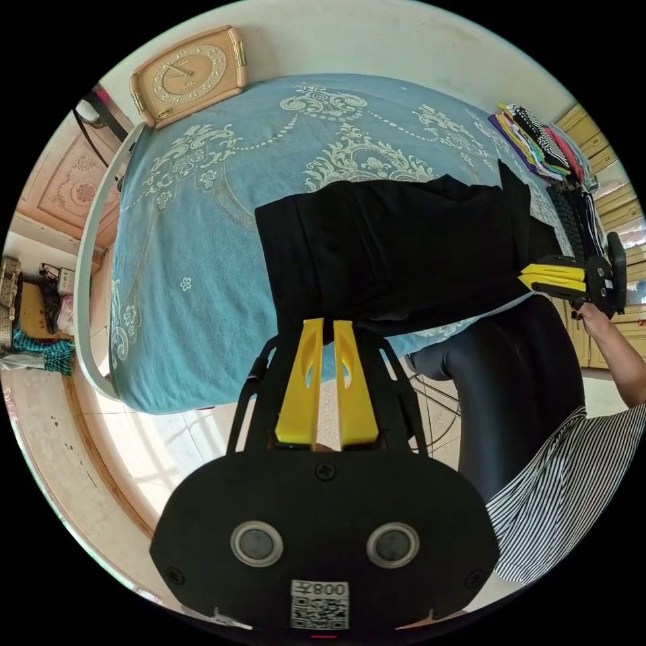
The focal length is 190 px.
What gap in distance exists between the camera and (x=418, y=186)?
0.237m

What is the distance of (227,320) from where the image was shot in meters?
0.219

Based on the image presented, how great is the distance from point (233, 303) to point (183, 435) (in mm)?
945

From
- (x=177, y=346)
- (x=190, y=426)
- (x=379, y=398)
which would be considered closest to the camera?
(x=379, y=398)

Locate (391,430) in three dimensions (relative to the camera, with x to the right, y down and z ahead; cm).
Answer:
(2.5, 3.8, 6.2)

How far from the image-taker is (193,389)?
0.215 metres

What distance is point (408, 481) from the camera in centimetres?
4.2

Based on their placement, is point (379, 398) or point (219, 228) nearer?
point (379, 398)

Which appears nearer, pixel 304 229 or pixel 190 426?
pixel 304 229

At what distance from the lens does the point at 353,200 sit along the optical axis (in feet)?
0.718

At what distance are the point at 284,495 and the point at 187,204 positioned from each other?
15.07 inches

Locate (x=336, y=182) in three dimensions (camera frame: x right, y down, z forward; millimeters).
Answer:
(16, -211, 227)

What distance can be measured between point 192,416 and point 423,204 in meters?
1.097

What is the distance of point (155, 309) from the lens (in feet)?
0.698

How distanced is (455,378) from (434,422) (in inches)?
24.90

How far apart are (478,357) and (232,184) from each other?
502 millimetres

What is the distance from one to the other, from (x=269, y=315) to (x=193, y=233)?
0.184m

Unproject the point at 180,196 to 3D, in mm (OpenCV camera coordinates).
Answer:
(-256, -233, 225)

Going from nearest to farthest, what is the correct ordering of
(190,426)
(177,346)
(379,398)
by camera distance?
(379,398), (177,346), (190,426)

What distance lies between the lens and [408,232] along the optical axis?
0.724ft

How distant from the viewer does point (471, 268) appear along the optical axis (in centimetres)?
22.2

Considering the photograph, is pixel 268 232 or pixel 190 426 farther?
pixel 190 426

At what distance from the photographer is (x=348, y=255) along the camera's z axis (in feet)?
0.696
